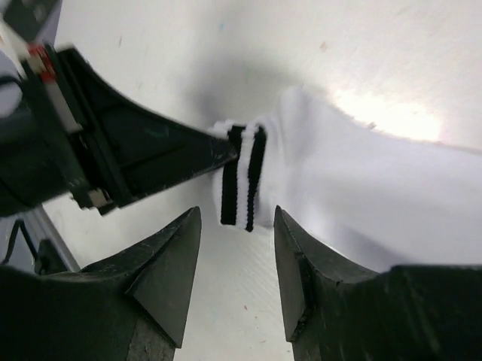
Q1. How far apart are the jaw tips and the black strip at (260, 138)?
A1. ~7.9 cm

